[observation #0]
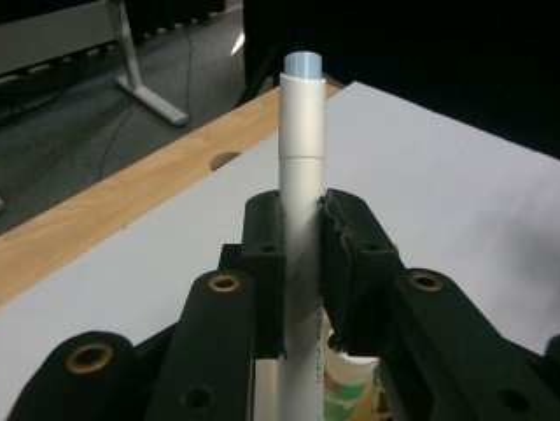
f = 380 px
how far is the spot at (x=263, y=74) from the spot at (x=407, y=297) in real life approx 61.3 inches
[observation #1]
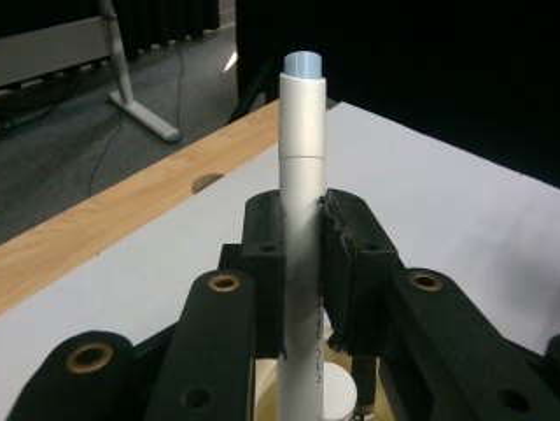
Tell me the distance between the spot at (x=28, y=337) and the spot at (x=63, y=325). I'd say 1.0 inches.
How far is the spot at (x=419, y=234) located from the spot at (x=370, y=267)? roughly 12.9 inches
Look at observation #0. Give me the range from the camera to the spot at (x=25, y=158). It's 55.4 inches away.
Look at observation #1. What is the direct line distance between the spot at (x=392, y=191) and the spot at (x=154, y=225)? Roughly 10.1 inches in a straight line.
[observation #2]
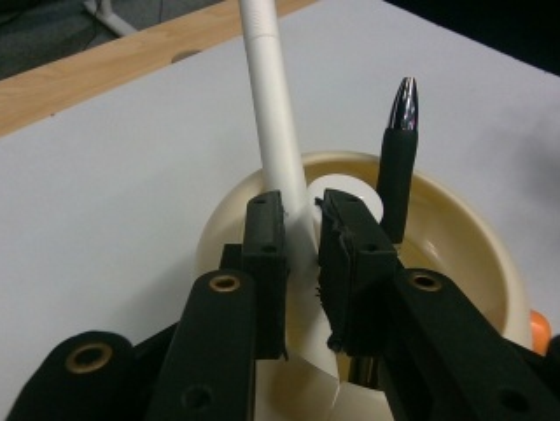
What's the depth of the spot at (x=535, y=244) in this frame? The depth is 10.1 inches.
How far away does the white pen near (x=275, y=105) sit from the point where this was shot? Depth: 4.4 inches.
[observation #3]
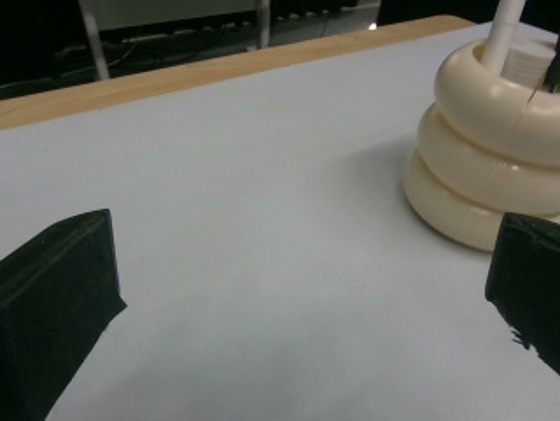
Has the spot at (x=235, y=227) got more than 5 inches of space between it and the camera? Yes.
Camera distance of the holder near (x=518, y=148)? The camera is 7.4 inches from the holder near (x=518, y=148).
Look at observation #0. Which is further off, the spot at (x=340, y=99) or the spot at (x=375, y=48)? The spot at (x=375, y=48), I'd say.
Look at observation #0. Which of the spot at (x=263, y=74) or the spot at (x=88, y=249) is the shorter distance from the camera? The spot at (x=88, y=249).
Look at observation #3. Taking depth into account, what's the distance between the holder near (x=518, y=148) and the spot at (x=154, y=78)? Around 14.7 inches.
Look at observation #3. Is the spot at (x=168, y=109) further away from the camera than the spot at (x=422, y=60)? No.
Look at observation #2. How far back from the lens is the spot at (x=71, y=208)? 8.9 inches, roughly.
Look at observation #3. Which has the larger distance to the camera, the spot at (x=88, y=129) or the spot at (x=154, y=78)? It would be the spot at (x=154, y=78).
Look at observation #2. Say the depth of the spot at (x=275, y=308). That's 3.0 inches.
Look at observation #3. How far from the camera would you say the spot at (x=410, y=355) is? About 7.4 inches from the camera.
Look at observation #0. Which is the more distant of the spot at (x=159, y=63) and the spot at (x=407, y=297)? The spot at (x=159, y=63) is deeper.
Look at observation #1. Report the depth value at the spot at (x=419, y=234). I'd estimate 15.0 inches.
